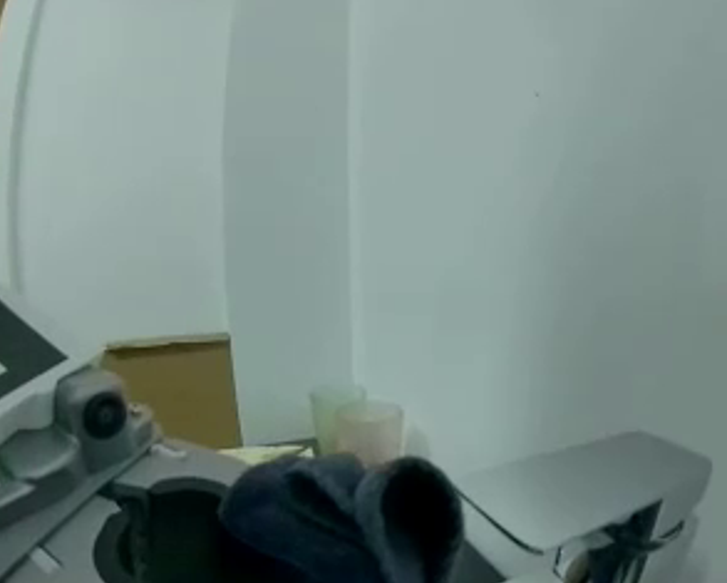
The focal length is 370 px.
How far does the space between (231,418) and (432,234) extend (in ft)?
2.193

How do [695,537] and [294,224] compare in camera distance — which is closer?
[695,537]

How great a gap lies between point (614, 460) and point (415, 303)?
0.320m

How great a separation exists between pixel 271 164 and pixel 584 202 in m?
0.480

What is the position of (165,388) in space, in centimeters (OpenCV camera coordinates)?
(-45.5, 19.7, 78.9)

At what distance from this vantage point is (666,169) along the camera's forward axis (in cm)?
16.5

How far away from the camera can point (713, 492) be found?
11.7 centimetres

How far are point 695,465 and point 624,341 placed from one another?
0.320 ft

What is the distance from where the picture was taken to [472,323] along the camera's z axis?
0.320 m

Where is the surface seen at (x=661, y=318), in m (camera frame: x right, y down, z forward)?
(0.153, 0.005, 0.163)

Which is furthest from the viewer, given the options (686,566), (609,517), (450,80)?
(450,80)

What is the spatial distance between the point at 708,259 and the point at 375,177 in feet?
1.407

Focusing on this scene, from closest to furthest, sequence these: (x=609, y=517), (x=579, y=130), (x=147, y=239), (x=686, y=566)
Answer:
(x=609, y=517)
(x=686, y=566)
(x=579, y=130)
(x=147, y=239)

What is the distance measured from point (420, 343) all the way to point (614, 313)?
23.6 centimetres

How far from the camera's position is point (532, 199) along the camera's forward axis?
0.853 ft

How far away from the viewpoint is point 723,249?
0.135 metres

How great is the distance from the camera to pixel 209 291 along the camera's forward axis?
839 millimetres

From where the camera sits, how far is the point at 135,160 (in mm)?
806

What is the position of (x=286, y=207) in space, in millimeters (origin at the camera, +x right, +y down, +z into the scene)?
(-117, -131, 592)

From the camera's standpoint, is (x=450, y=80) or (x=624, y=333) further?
(x=450, y=80)

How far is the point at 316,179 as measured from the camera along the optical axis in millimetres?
606

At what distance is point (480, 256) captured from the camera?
314 millimetres

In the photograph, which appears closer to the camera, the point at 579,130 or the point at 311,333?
the point at 579,130
